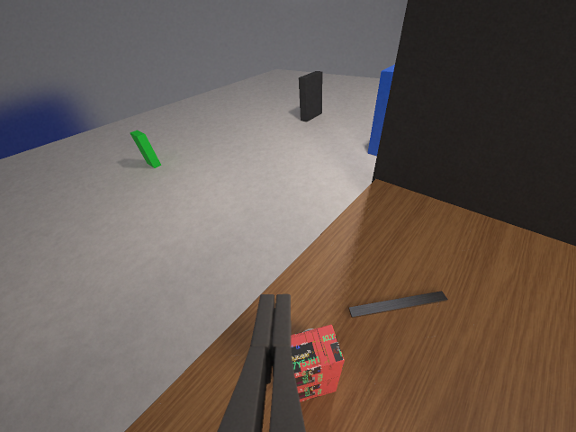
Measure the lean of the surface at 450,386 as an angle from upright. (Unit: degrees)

90 deg

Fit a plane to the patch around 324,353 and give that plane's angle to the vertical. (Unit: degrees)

90 deg

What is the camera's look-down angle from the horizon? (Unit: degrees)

43 deg

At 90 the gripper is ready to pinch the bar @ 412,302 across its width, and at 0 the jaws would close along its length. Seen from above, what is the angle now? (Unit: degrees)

8 deg

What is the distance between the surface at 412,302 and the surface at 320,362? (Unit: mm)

281 mm

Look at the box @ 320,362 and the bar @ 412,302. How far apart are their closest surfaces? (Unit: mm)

91 mm

